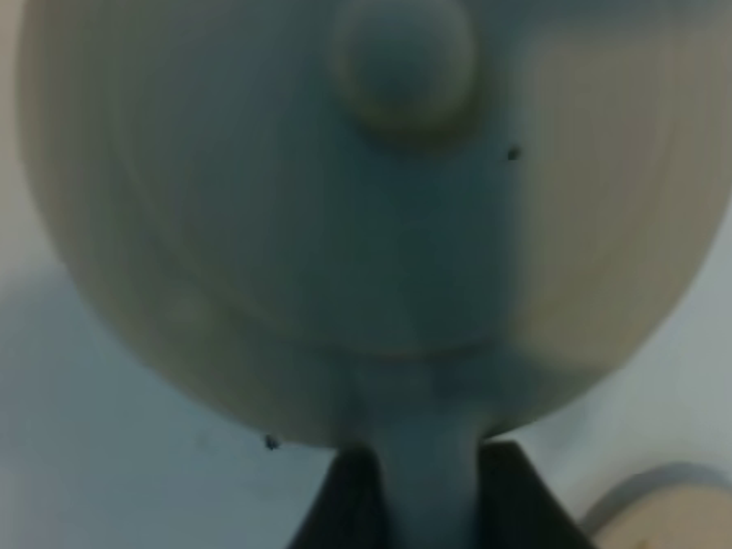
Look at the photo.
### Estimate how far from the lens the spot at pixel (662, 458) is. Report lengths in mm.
Roughly 311 mm.

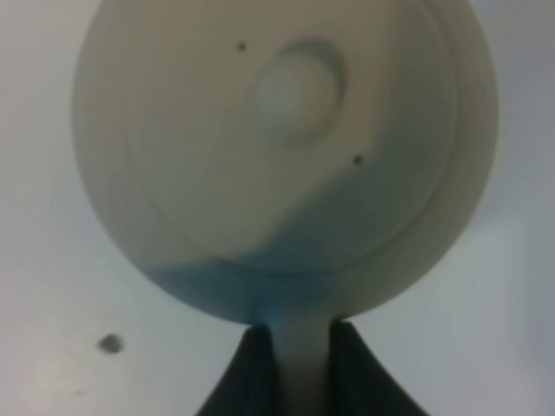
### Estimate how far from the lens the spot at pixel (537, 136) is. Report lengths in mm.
Roughly 222 mm.

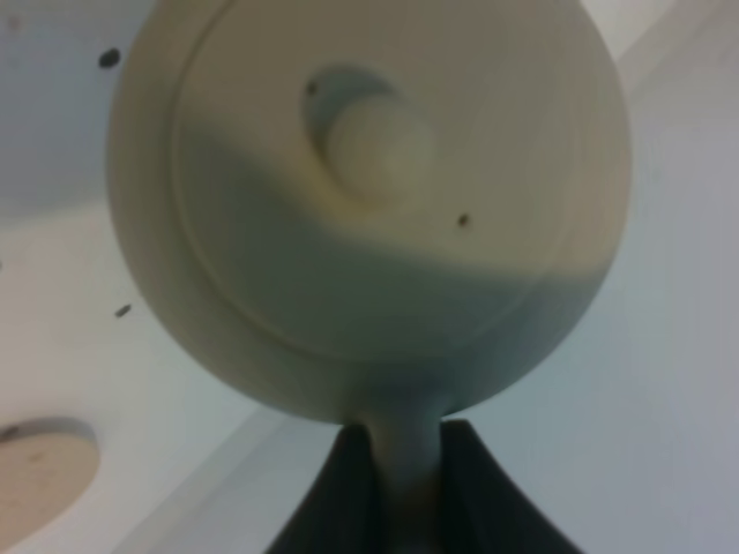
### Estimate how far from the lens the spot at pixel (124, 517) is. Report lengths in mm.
Roughly 484 mm.

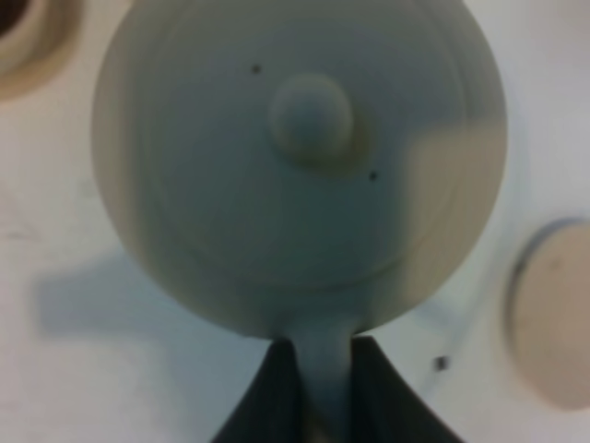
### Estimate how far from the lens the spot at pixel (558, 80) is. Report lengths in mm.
Roughly 320 mm.

